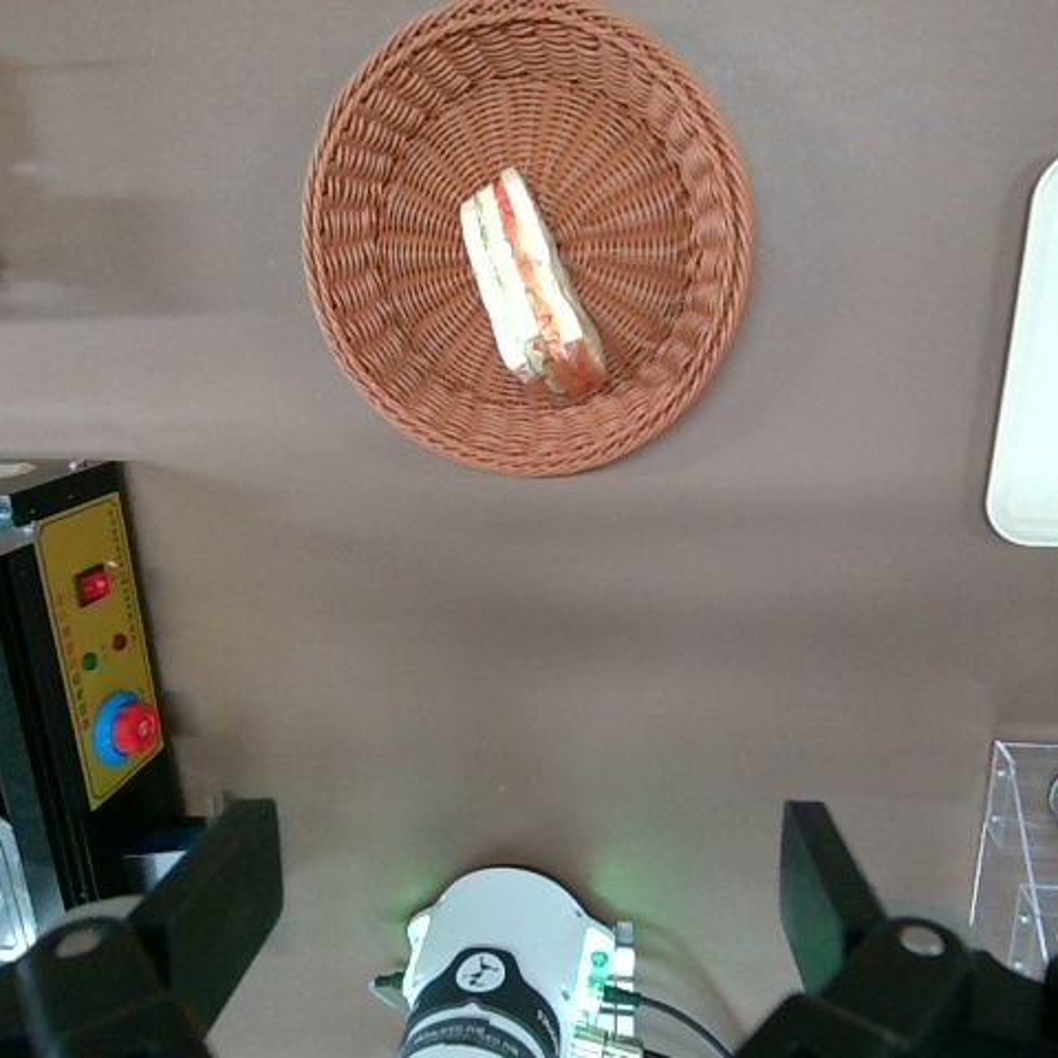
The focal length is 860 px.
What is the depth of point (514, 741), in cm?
71.3
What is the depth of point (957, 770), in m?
0.68
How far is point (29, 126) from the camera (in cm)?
60.6
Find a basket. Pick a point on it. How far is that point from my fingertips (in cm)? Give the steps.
Where the fingertips would meet: at (537, 814), depth ≈ 16.3 cm
Basket: at (402, 287), depth ≈ 60.5 cm
Ahead = object depth - fingertip depth = 60.5 - 16.3 = 44.2 cm
Right of the fingertips ≈ -12.9 cm
Down from the fingertips ≈ -23.2 cm
Total distance = √(ahead² + right² + down²) = √(44.2² + (-12.9)² + (-23.2)²) = 51.6 cm
